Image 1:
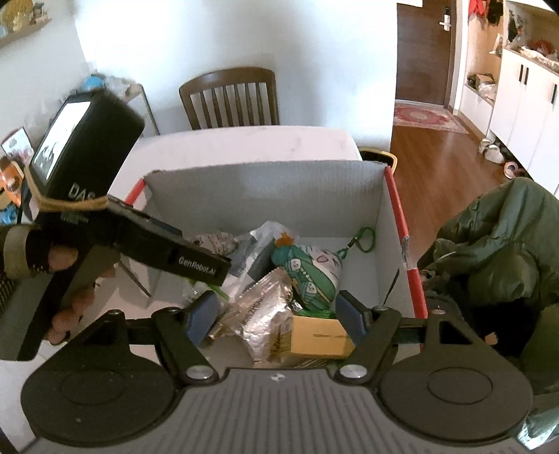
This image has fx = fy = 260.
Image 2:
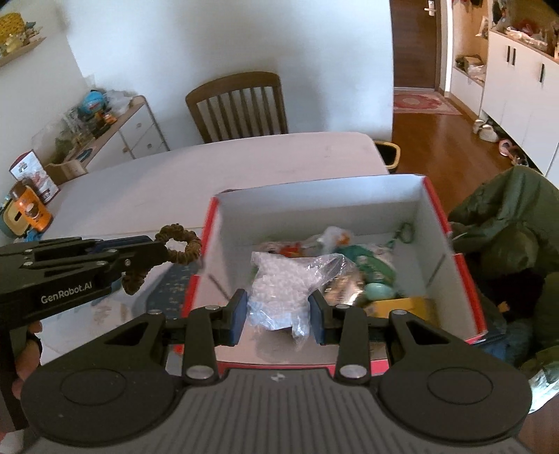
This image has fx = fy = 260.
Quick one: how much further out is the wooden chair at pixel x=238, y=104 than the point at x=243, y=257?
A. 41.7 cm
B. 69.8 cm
B. 69.8 cm
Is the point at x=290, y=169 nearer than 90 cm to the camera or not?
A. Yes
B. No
A. Yes
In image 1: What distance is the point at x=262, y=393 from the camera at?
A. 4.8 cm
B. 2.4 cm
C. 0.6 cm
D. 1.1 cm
A. 4.8 cm
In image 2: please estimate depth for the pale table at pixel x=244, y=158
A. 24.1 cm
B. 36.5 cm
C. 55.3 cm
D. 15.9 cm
C. 55.3 cm
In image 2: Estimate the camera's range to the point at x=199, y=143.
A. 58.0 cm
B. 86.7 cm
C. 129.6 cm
C. 129.6 cm
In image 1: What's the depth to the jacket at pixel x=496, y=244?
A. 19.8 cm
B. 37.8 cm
B. 37.8 cm
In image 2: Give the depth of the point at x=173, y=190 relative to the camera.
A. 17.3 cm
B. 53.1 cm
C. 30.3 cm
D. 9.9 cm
B. 53.1 cm
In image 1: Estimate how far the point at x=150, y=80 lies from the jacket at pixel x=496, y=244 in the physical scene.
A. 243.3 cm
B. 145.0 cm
B. 145.0 cm
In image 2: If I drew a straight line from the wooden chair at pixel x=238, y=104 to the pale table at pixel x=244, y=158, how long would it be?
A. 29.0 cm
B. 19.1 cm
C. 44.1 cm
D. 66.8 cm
D. 66.8 cm
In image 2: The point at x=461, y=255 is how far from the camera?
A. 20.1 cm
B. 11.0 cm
A. 20.1 cm
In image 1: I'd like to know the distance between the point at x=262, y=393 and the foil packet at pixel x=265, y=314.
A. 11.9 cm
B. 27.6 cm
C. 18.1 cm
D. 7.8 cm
C. 18.1 cm
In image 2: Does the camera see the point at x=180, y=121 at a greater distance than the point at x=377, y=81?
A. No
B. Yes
B. Yes
